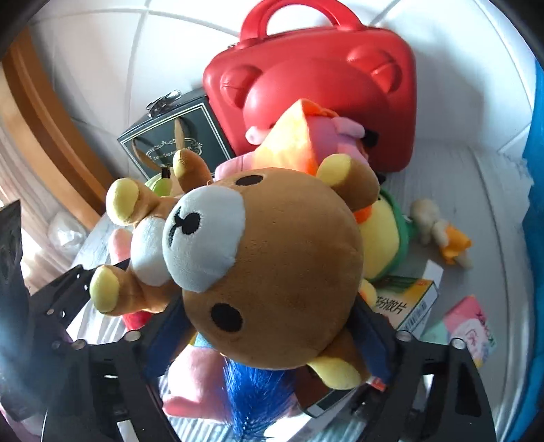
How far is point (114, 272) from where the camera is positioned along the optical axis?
0.101m

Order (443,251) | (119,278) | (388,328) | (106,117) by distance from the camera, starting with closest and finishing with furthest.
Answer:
1. (388,328)
2. (119,278)
3. (443,251)
4. (106,117)

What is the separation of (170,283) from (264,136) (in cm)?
19.9

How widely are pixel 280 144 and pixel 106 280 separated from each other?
7.12 inches

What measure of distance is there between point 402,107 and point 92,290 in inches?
13.44

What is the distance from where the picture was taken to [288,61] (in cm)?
19.2

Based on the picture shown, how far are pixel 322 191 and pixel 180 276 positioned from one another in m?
0.068

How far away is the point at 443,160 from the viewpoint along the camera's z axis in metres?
0.296

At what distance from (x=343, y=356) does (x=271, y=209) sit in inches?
2.93

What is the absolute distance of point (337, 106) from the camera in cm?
20.9

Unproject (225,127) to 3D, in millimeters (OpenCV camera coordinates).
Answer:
(-70, -142, 295)

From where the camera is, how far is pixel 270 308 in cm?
7.5

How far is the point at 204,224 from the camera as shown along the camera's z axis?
3.03 inches

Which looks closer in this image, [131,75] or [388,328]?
[388,328]

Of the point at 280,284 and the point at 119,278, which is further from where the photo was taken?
the point at 119,278

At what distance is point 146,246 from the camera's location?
4.57 inches

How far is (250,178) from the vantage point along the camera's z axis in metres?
0.093

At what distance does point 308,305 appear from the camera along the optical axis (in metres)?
0.077

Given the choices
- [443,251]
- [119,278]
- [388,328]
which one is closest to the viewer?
[388,328]

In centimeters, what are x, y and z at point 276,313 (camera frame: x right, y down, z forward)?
(0.2, 3.5, 7.5)

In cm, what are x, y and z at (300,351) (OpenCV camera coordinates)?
(1.2, 5.4, 7.6)

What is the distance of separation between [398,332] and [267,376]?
86 mm
